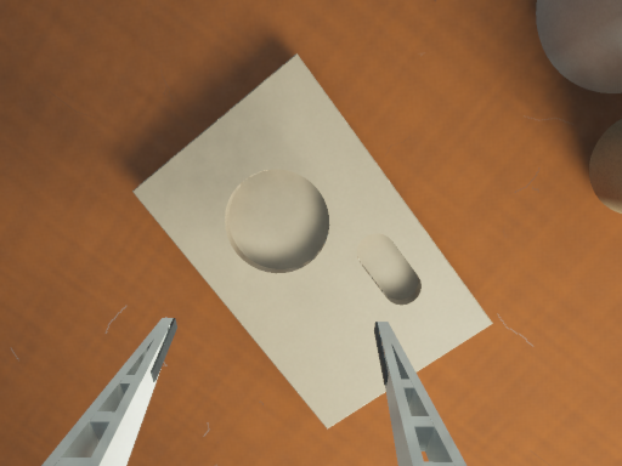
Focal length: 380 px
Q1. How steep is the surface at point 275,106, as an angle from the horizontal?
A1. roughly 0 degrees

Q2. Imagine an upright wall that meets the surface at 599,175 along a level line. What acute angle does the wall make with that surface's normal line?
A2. roughly 86 degrees

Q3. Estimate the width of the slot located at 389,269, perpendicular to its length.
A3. roughly 1.5 cm

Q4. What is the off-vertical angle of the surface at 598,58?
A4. roughly 1 degree

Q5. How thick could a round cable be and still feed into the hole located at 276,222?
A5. roughly 4.0 cm

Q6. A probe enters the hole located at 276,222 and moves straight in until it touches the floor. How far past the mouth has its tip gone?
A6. roughly 0.6 cm

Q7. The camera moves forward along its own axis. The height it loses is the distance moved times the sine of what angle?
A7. roughly 79 degrees

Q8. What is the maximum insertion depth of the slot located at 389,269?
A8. roughly 0.6 cm

